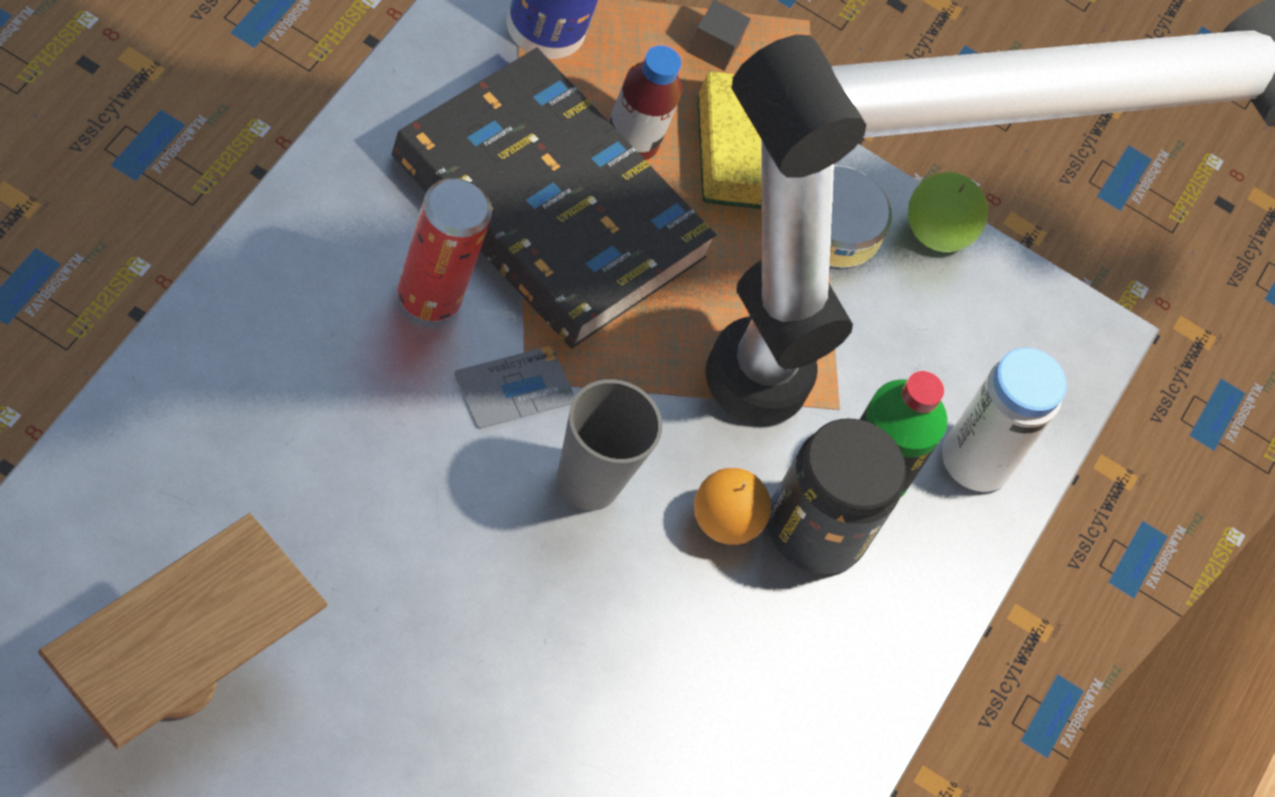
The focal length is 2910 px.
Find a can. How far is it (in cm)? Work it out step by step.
Pixel: (443, 249)
Edges: (411, 239), (475, 260)
Size in pixels = √((475 - 411)² + (260 - 239)²) = 67 px
Actual size ≈ 5.2 cm
Distance from the camera = focal length × actual size / size in pixels = 2910 × 5.2 / 67 = 225.9 cm
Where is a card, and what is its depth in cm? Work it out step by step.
Pixel: (514, 387)
Edges: (466, 399), (563, 373)
Size in pixels = √((563 - 466)² + (399 - 373)²) = 100 px
Actual size ≈ 8.4 cm
Distance from the camera = focal length × actual size / size in pixels = 2910 × 8.4 / 100 = 244.4 cm
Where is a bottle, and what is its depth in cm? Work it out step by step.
Pixel: (648, 100)
Edges: (620, 88), (674, 110)
Size in pixels = √((674 - 620)² + (110 - 88)²) = 58 px
Actual size ≈ 4.7 cm
Distance from the camera = focal length × actual size / size in pixels = 2910 × 4.7 / 58 = 235.8 cm
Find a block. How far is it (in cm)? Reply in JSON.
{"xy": [718, 35], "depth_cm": 248.8}
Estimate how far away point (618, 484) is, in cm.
222.7
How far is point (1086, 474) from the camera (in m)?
3.14
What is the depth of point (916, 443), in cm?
225.3
